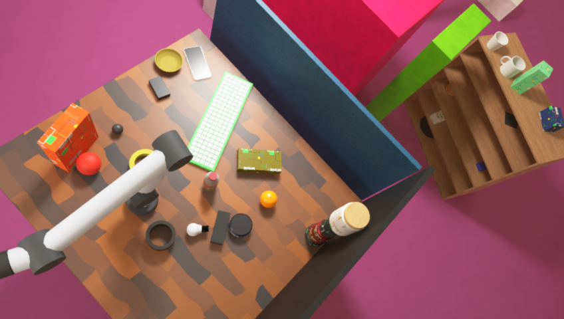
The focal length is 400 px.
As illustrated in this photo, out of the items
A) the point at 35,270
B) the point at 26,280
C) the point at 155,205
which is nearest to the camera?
the point at 35,270

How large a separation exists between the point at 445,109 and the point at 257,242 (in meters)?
1.81

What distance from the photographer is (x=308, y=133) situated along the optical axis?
1834 mm

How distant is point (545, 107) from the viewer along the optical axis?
7.436 feet

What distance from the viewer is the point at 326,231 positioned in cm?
138.7

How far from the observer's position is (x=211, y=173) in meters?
1.42

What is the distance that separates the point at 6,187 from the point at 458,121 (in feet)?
8.31

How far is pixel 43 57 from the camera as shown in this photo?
7.916 feet

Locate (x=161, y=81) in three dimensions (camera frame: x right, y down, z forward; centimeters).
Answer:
(-47.8, -31.1, 158.9)

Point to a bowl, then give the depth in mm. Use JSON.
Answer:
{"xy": [169, 60], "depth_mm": 1649}

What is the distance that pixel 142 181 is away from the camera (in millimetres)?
1112

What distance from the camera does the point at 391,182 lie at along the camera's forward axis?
1.62m

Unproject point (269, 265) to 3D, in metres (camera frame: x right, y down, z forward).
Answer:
(-0.048, 0.394, 1.483)

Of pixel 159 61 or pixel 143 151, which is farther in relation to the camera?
pixel 159 61

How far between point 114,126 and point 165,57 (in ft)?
1.24

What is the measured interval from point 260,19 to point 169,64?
1.366ft

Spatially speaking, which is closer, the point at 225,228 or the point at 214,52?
the point at 225,228

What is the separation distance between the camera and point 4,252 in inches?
40.20

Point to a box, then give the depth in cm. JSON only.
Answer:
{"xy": [69, 137], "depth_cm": 125.3}

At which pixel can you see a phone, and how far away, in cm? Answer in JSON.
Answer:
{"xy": [197, 63], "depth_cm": 167.4}
